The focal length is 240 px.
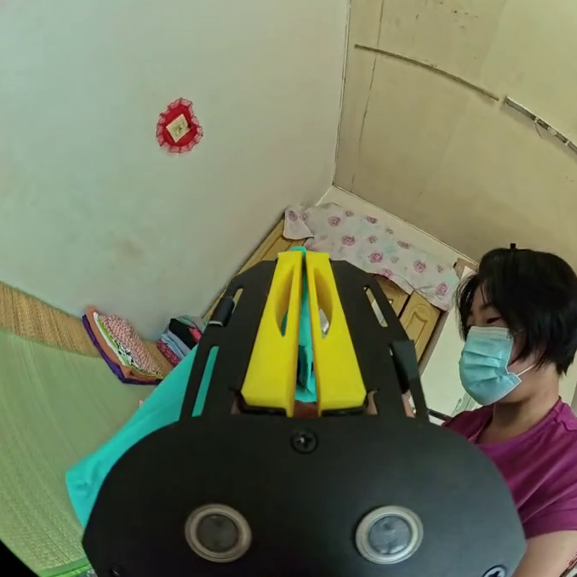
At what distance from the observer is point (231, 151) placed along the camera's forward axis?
1.624 metres

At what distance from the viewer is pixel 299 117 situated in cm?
187.7

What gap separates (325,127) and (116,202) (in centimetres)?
225.6

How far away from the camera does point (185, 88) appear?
989 mm

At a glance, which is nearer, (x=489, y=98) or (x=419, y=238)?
(x=489, y=98)

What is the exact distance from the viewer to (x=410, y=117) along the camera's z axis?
1.739 meters

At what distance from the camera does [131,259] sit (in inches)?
58.39

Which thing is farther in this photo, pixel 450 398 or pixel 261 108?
pixel 450 398

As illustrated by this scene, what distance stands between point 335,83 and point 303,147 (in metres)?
0.791

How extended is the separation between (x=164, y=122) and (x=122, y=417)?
159.5 centimetres

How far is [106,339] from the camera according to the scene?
1249mm

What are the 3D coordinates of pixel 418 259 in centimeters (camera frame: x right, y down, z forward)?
(149.2, -30.3, 248.3)

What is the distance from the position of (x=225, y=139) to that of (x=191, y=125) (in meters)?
0.338

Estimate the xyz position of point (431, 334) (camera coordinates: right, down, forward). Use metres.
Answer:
(1.589, 0.546, 2.365)

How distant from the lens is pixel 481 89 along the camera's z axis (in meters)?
1.070

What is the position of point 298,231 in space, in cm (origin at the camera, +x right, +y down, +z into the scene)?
(11.5, -67.4, 280.1)

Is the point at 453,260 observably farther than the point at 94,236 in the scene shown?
Yes

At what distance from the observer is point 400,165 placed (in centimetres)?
230.7

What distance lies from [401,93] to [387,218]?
5.660ft

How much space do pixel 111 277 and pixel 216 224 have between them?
1013mm

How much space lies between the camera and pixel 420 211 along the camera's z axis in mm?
2662

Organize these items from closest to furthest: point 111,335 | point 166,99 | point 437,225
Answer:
point 166,99
point 111,335
point 437,225

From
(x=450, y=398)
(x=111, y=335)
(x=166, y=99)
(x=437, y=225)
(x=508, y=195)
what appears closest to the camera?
(x=166, y=99)
